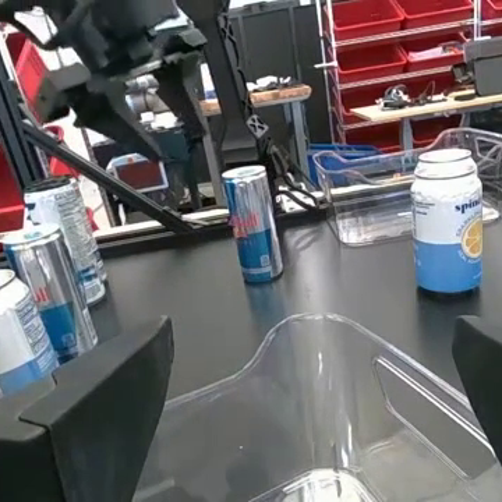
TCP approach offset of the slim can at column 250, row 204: 17 inches
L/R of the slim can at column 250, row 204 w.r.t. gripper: left
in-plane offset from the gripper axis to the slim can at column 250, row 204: left 1 inch and down 3 inches
